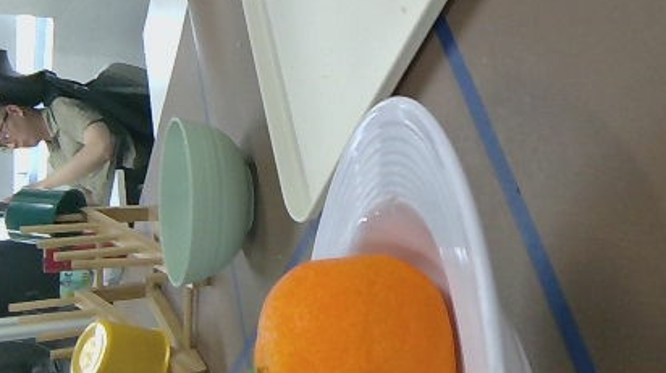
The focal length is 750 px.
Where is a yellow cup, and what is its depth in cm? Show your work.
Location: (117, 357)
Opposite edges: (74, 347), (165, 371)
Span in pixels = √((165 - 74)² + (371 - 347)²) = 94 px
Physical span ≈ 9.4 cm
Depth = focal length × physical span / span in pixels = 750 × 9.4 / 94 = 75.0 cm
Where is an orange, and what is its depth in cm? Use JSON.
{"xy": [356, 343], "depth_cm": 18.6}
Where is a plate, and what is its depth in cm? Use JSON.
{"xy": [400, 201], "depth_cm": 23.1}
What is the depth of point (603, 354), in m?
0.242
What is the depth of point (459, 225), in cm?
17.6
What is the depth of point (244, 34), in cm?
62.7
